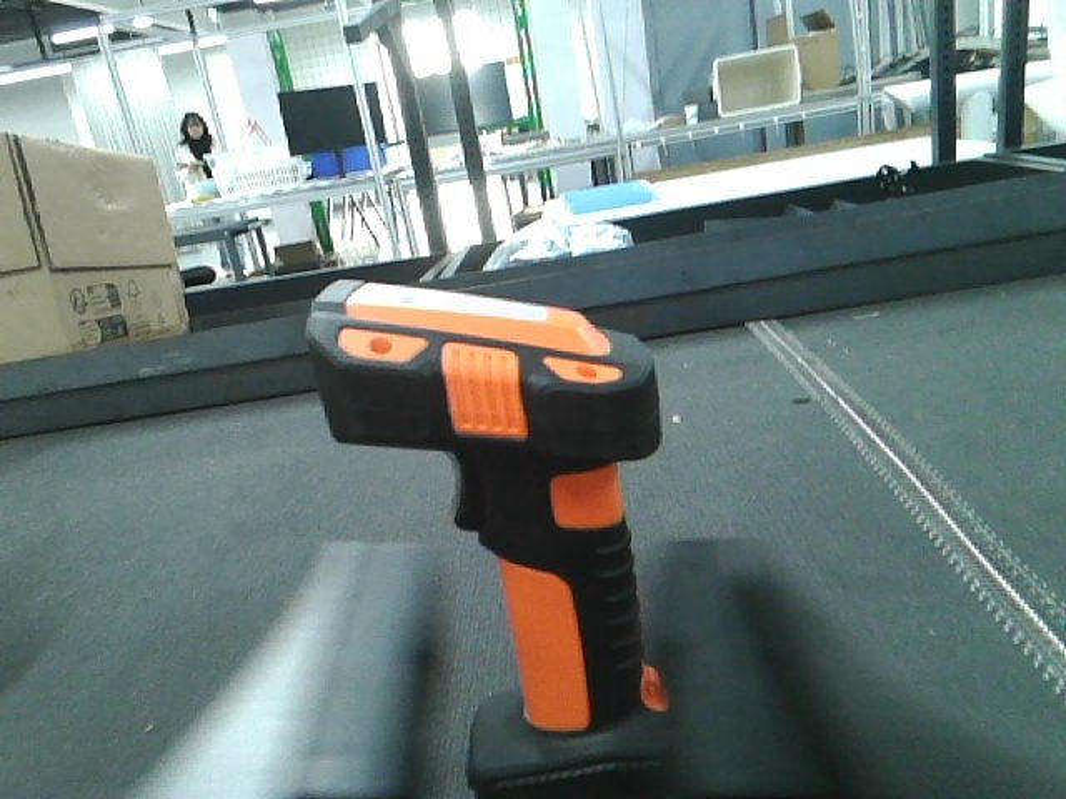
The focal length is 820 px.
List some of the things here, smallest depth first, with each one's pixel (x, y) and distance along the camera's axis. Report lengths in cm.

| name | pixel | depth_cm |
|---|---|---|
| orange black handheld scanner | [537, 408] | 23.1 |
| brown cardboard box | [89, 255] | 90.6 |
| clear plastic bag | [538, 240] | 157.1 |

